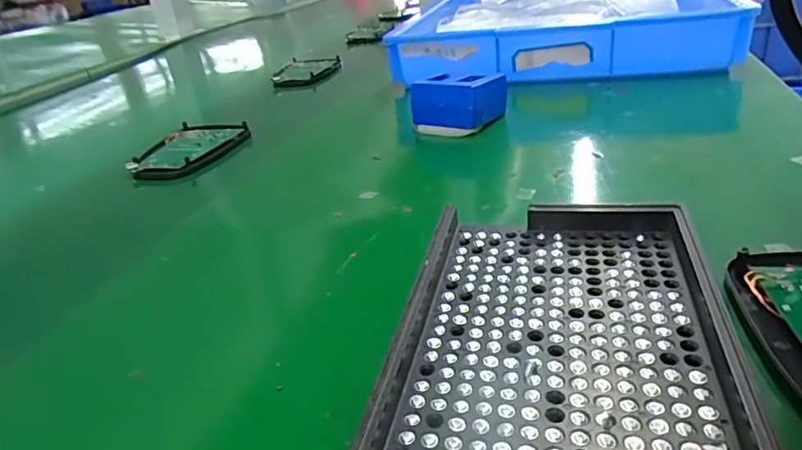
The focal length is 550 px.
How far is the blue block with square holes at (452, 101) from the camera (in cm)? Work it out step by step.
Endpoints: (410, 105), (506, 105)
Real size ≈ 6.8 cm
Size in pixels = 506 − 410 = 96 px
Depth = focal length × real size / size in pixels = 550 × 6.8 / 96 = 39.0 cm
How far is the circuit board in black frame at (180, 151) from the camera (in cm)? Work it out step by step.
Endpoints: (148, 181), (243, 121)
Real size ≈ 8.4 cm
Size in pixels = √((243 − 148)² + (181 − 121)²) = 112 px
Depth = focal length × real size / size in pixels = 550 × 8.4 / 112 = 41.2 cm
